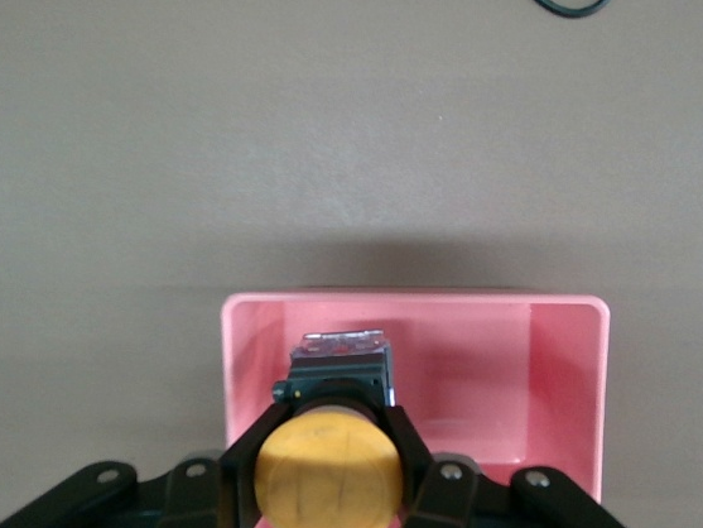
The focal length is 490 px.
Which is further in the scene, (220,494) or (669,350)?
(669,350)

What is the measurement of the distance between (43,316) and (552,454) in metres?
0.27

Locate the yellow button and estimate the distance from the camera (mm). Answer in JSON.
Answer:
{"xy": [328, 478], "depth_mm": 123}

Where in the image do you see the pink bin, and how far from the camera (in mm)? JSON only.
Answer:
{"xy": [559, 366], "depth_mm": 216}

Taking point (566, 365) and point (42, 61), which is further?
point (42, 61)

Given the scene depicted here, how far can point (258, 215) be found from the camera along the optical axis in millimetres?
253

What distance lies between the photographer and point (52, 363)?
26.6 cm

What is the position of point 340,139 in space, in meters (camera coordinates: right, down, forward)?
(-0.006, -0.063, 0.247)

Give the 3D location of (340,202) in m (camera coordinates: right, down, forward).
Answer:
(-0.006, -0.031, 0.249)

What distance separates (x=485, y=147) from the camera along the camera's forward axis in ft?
0.80

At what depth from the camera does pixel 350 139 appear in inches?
9.70

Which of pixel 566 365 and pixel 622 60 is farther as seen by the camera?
pixel 622 60

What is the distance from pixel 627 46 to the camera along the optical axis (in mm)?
234

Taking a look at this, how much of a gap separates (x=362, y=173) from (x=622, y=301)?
0.489 ft

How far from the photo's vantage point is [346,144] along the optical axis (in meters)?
0.25

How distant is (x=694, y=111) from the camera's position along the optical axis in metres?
0.23

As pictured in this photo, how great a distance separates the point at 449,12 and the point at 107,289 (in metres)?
0.23

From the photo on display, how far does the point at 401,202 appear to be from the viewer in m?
0.25

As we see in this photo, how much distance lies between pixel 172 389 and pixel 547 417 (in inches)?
7.53
